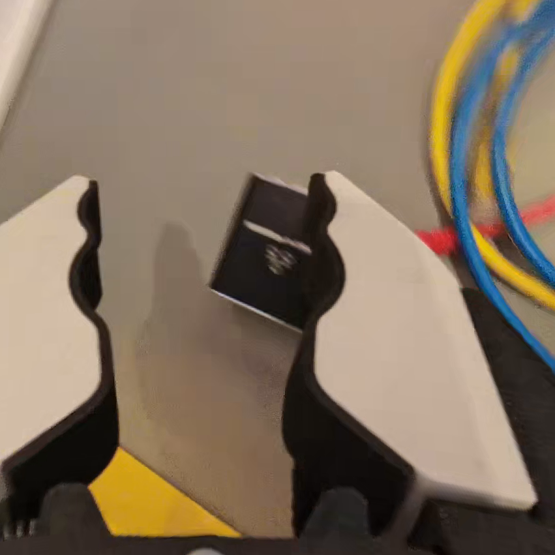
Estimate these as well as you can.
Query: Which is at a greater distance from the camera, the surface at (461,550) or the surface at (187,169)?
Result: the surface at (187,169)
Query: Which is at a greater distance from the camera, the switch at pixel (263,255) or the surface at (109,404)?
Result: the switch at pixel (263,255)
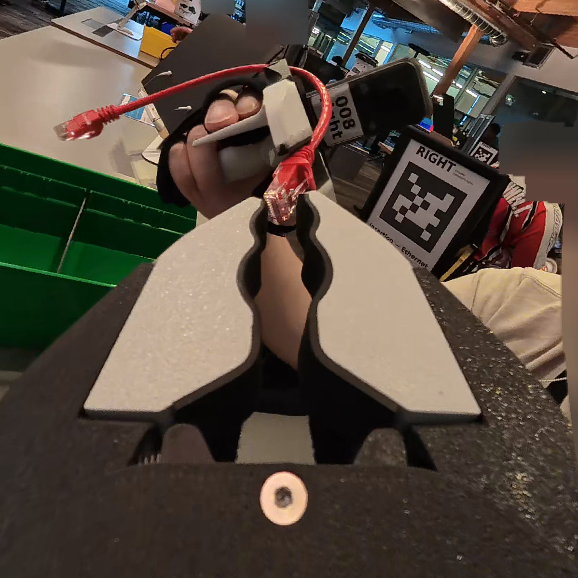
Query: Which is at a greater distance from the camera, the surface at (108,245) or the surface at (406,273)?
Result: the surface at (108,245)
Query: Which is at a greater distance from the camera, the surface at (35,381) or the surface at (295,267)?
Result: the surface at (295,267)
